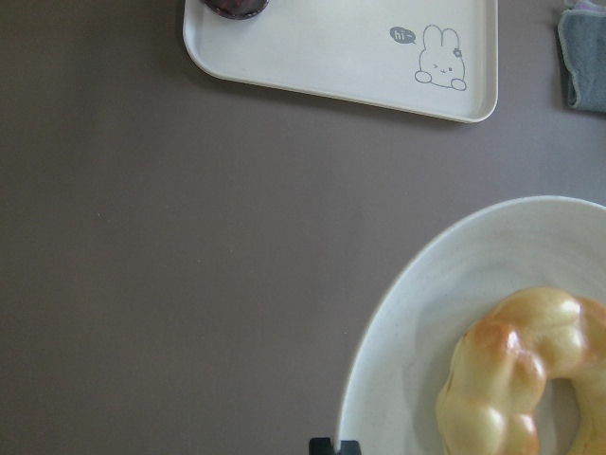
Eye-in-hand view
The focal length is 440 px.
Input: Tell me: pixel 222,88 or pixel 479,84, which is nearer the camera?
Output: pixel 222,88
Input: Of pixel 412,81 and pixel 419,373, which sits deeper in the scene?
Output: pixel 412,81
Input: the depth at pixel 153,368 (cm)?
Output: 32.3
